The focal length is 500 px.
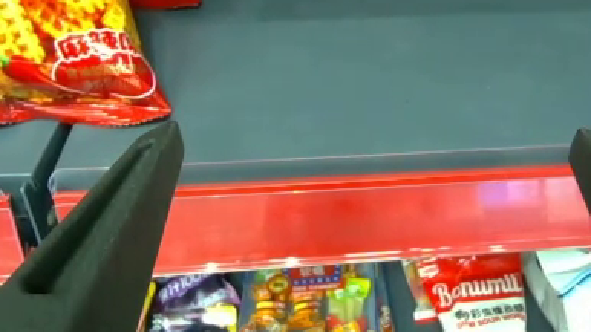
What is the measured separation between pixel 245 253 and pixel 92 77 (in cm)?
10.4

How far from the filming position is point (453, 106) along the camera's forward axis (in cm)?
24.1

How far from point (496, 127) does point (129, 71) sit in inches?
6.78

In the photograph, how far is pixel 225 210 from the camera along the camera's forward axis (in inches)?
8.44

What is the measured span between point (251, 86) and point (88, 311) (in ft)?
0.631

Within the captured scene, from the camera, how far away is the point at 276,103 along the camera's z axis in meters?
0.248

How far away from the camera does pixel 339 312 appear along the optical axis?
1.912 ft

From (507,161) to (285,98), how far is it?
0.361ft

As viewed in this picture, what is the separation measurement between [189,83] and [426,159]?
0.422ft

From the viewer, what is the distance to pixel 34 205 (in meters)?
0.226

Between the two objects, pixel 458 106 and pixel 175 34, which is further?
pixel 175 34

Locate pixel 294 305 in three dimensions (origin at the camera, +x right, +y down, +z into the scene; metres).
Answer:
(0.001, 0.167, 0.598)

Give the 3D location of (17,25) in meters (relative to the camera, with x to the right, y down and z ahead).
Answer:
(-0.114, -0.058, 0.215)

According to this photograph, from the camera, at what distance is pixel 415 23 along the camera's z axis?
29.9 centimetres

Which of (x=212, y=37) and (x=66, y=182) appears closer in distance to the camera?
(x=66, y=182)

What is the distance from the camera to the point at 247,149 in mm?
224

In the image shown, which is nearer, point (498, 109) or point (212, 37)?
point (498, 109)

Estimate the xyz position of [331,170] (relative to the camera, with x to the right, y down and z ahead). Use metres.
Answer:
(0.016, 0.002, 0.216)

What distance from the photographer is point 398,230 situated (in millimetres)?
219

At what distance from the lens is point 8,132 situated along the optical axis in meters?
0.243

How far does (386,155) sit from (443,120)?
0.132 feet
